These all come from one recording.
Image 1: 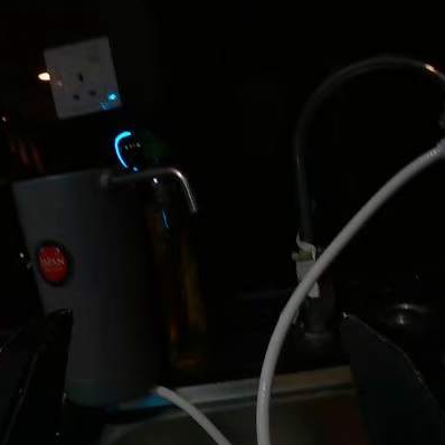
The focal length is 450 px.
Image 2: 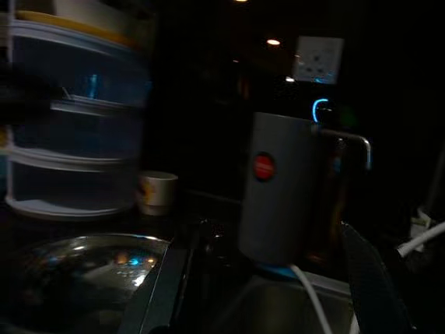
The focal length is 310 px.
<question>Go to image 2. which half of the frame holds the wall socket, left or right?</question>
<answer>right</answer>
